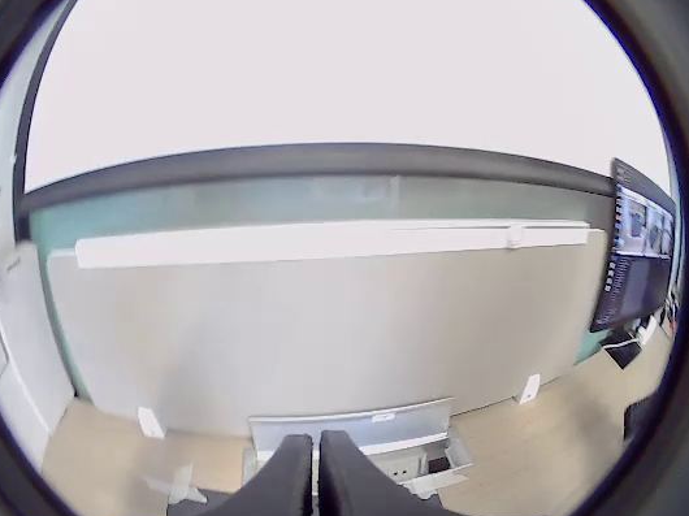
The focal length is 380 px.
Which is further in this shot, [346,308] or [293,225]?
[346,308]

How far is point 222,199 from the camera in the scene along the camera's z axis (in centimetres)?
39.5

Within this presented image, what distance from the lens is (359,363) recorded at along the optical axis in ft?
1.560

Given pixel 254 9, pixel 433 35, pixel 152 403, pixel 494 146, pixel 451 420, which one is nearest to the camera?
pixel 254 9

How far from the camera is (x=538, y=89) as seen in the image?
0.385 meters

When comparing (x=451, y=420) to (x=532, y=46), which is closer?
(x=532, y=46)

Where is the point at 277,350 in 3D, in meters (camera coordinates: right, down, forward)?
(-0.084, 0.118, 0.455)

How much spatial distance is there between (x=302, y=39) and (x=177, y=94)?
157mm

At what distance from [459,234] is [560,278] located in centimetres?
22.7

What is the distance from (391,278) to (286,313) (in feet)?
0.434

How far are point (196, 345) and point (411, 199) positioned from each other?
0.328m

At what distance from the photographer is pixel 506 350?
50.8 centimetres

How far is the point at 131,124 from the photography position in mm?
341

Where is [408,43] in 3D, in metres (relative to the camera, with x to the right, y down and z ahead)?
(0.080, -0.253, 0.353)

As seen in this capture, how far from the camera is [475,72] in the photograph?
371mm

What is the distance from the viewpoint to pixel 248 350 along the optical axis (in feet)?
1.478

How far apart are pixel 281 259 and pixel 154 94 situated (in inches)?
10.31

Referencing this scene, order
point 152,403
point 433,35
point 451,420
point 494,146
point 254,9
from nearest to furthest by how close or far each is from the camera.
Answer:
point 254,9
point 433,35
point 494,146
point 152,403
point 451,420

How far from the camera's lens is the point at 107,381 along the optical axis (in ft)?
1.476

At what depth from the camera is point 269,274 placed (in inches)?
16.56

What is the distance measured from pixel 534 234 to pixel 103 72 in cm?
65.1

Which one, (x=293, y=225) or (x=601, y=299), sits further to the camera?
(x=601, y=299)

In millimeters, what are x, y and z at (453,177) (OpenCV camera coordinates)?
(129, -94, 411)
